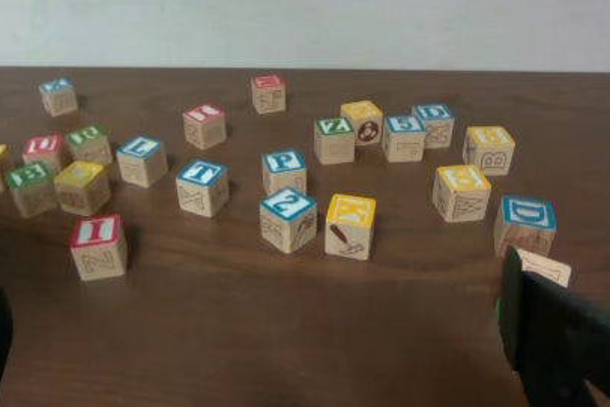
### the cube seen at [98, 244], width
(A) 69 millimeters (B) 35 millimeters
(B) 35 millimeters

### From this vantage point, how far off is the cube seen at [98, 244]?
(A) 456 millimeters (B) 220 millimeters (C) 317 millimeters (D) 152 millimeters
(C) 317 millimeters

